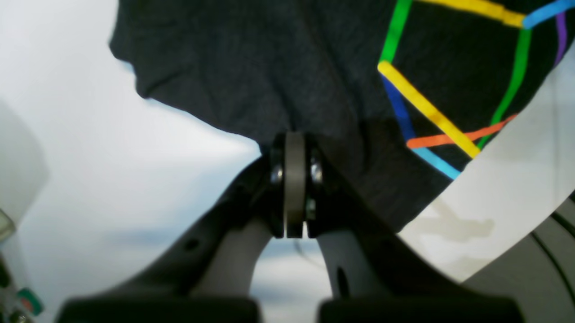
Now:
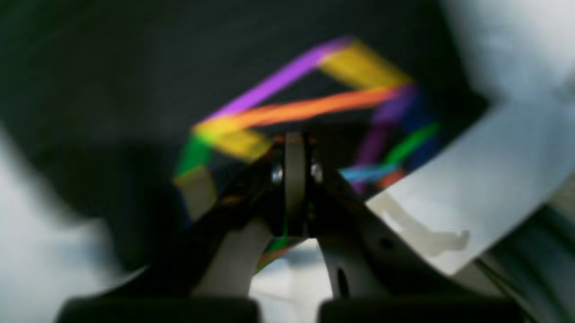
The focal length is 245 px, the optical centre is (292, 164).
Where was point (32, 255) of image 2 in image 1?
[157, 215]
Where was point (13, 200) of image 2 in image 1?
[144, 171]
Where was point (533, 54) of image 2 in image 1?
out of view
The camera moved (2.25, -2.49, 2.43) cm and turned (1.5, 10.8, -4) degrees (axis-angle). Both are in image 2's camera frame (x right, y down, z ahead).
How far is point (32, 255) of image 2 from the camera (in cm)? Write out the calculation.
In image 1: (157, 215)
Lens distortion: too large to triangulate
Estimated depth: about 18.4 cm
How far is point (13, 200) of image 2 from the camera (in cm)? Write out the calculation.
In image 1: (144, 171)
Lens distortion: too large to triangulate
Estimated depth: about 16.8 cm
